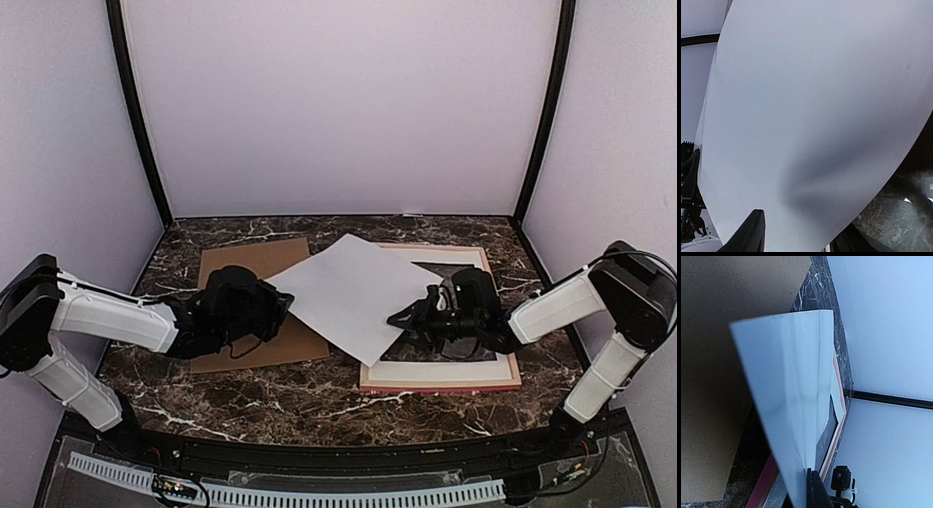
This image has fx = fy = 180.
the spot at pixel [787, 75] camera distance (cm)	13
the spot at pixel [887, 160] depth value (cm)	8
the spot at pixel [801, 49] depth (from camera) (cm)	12
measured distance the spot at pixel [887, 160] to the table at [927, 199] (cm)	4
